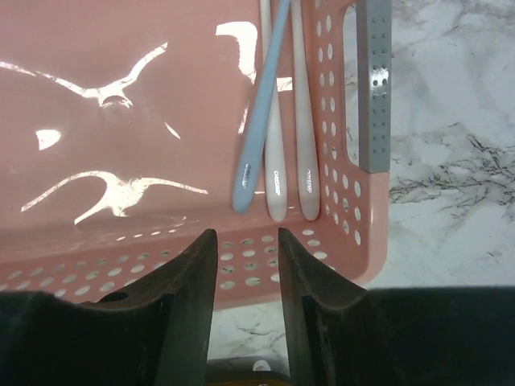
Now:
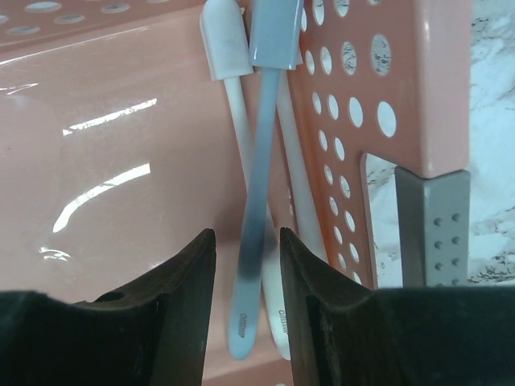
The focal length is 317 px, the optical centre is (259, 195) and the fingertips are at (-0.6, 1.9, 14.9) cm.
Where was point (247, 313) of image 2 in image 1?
[251, 164]
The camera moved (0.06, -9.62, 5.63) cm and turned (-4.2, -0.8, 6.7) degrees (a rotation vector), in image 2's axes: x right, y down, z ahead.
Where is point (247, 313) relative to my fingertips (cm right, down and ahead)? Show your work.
Match in image 1: (251, 164)
Lens distortion: small
Without the rotation = (251, 164) rotated by (4.2, 0.8, -6.7) degrees = (250, 141)
Parallax in y = 141 - 313 = -172 px
Pixels from centre = 141 - 195 = -54 px
Depth = (focal length * move down - pixels from centre * move ahead) / parallax = (317 * (-9.62) - (-54) * 5.63) / (-172) = (-3049.54 - (-304.02)) / (-172) = -2745.52 / (-172) = 16.0 cm
Right of the camera = (x - centre x) * depth / focal length = (247 - 259) * 16.0 / 317 = -0.6 cm
Down from the camera = (y - centre y) * depth / focal length = (313 - 195) * 16.0 / 317 = 6.0 cm
From the fingertips = (right, down, depth) - fingertips = (-0.6, 6.0, 16.0) - (-0.6, 1.9, 14.9) = (0.0, 4.1, 1.1) cm
Between the fingers? no
